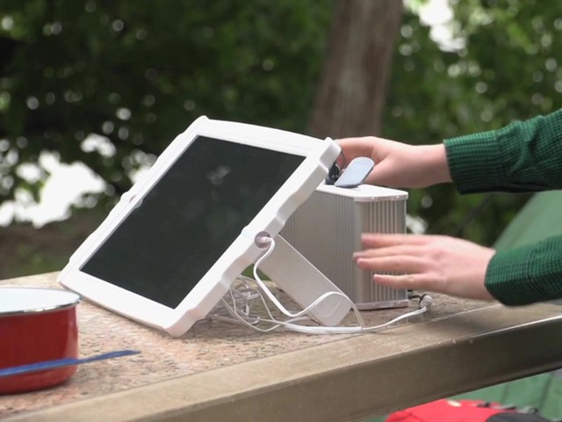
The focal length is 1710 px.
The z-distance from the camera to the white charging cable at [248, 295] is 227cm.
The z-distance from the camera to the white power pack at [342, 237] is 222cm.
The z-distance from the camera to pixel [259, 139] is 221cm.
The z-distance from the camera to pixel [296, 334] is 211cm.
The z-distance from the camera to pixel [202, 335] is 210cm.
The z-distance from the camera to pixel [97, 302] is 224cm.
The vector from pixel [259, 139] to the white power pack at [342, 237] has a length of 17cm.
